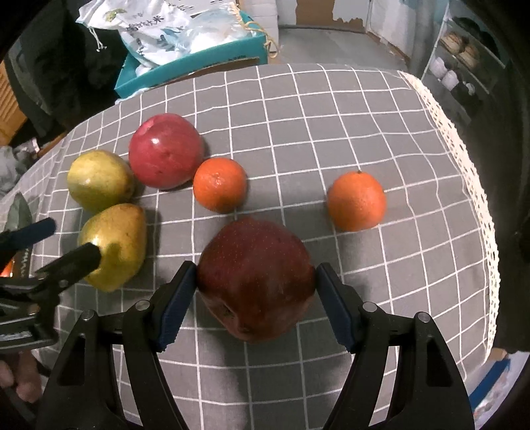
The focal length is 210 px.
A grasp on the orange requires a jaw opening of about 43 millimetres.
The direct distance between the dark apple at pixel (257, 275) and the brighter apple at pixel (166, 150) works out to 116 millimetres.
